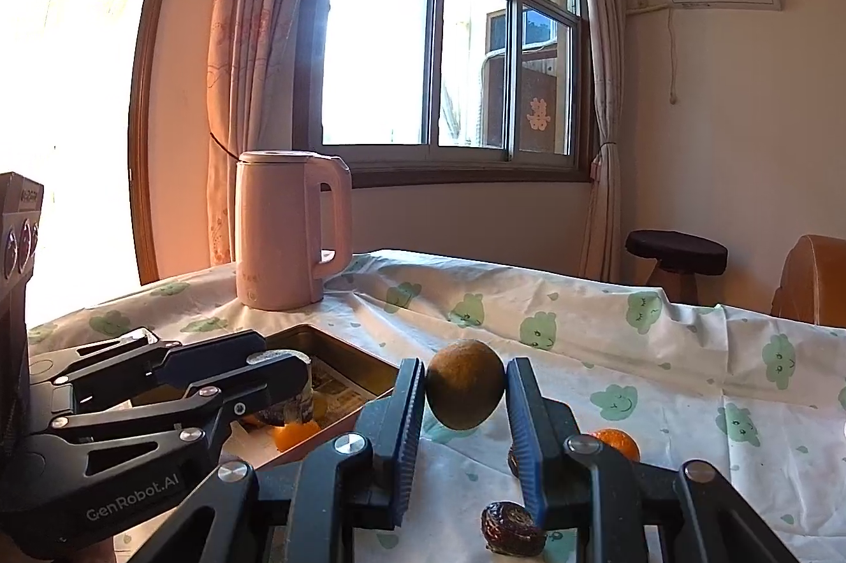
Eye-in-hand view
Which one is more distant from the lens: the round brown-green fruit at (x=465, y=381) or the wrinkled brown date at (x=508, y=528)? Answer: wrinkled brown date
Compared to 60 mm, is the round brown-green fruit at (x=465, y=381) wider? Answer: nope
